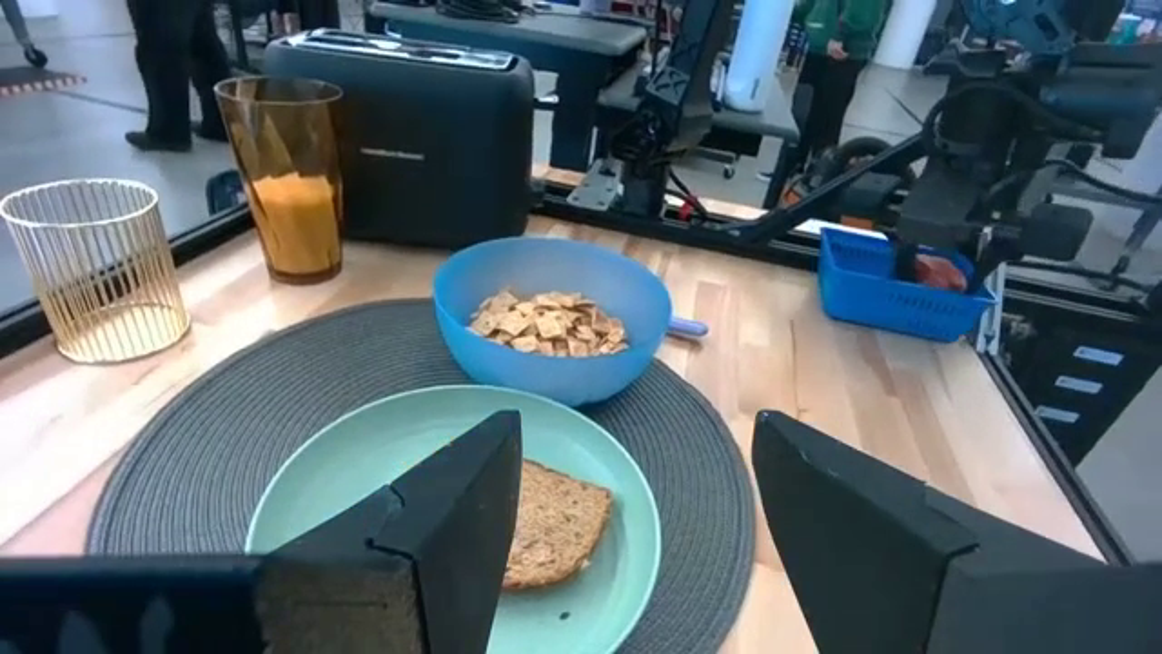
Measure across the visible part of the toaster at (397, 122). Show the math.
True size ≈ 19.1 cm
Endpoints: (390, 242), (403, 39)
Size in pixels = √((403 − 390)² + (242 − 39)²) = 203 px
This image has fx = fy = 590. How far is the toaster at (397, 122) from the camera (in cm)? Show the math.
Depth = focal length × true size / size in pixels = 590 × 19.1 / 203 = 55.5 cm
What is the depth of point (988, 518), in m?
0.07
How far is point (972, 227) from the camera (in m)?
0.47
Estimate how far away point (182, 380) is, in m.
0.40
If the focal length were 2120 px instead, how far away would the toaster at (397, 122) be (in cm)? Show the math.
Depth = focal length × true size / size in pixels = 2120 × 19.1 / 203 = 199.5 cm
